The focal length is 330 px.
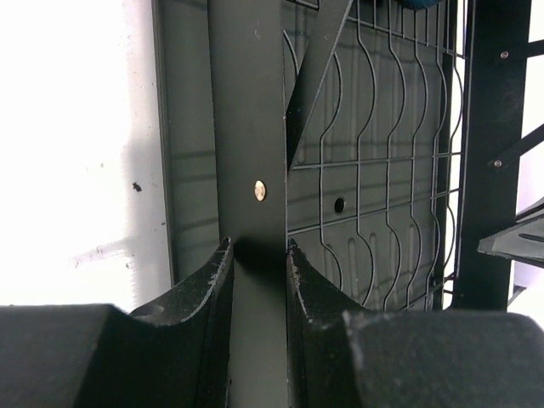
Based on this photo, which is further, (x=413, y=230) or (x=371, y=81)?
(x=413, y=230)

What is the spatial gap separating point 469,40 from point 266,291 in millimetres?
345

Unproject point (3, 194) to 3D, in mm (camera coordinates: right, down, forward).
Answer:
(-122, -6, 146)

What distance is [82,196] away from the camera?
6.52 inches

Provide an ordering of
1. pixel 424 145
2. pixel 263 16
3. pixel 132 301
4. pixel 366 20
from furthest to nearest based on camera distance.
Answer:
pixel 424 145, pixel 366 20, pixel 132 301, pixel 263 16

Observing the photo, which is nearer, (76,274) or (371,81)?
(76,274)

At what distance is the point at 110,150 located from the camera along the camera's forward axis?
0.171 m

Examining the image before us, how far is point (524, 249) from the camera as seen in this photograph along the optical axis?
29.7 cm

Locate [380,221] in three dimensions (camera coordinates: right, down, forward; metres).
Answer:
(0.092, 0.013, 0.297)

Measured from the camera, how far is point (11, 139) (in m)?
0.145

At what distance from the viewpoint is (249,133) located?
0.129 metres

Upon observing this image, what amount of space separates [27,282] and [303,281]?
14.1 cm

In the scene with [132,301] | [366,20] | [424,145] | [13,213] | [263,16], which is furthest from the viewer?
[424,145]

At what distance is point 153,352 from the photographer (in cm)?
4.4

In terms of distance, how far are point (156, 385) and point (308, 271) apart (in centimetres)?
6.2

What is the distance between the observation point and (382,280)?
31.5cm

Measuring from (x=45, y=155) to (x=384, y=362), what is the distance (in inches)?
6.89

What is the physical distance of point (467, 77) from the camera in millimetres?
319

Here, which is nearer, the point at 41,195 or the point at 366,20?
the point at 41,195

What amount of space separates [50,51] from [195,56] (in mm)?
65

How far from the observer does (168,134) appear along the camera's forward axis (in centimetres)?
16.9

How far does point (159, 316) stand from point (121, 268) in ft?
0.419

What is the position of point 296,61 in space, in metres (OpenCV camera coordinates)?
(0.012, -0.092, 0.209)
